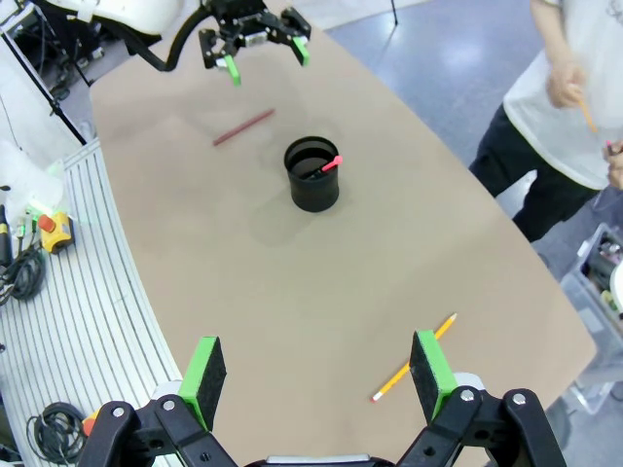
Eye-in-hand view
<question>Pick the farther one: the point at (564, 433) or the point at (48, 68).</question>
<answer>The point at (48, 68)</answer>
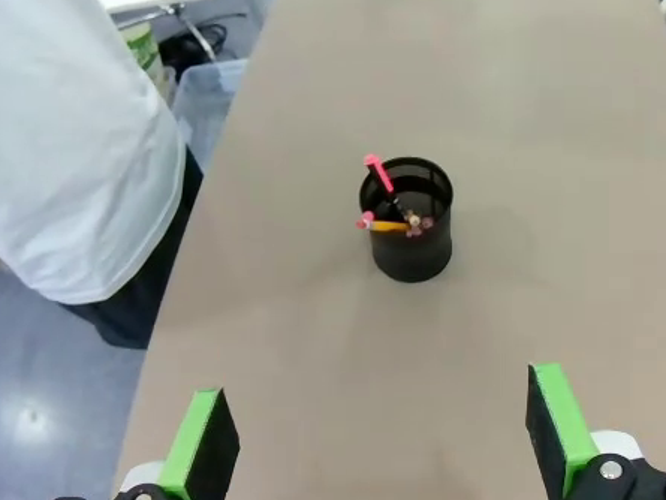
<question>Pick the farther one: the point at (198, 289) or the point at (72, 410).</question>
<answer>The point at (72, 410)</answer>
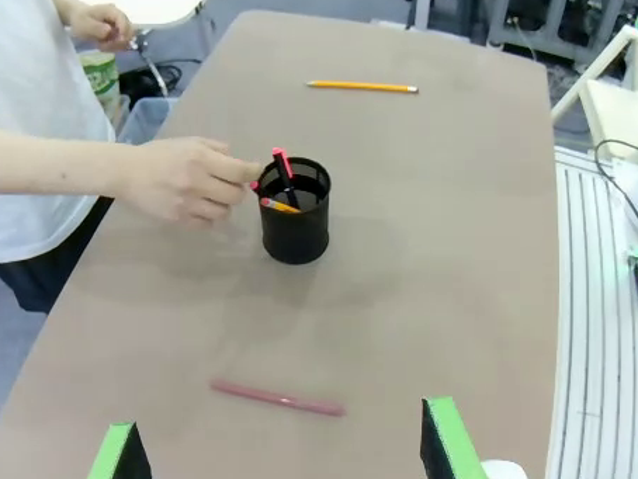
<question>Pick the farther one: the point at (41, 340) or the point at (62, 179).</question>
<answer>The point at (41, 340)</answer>
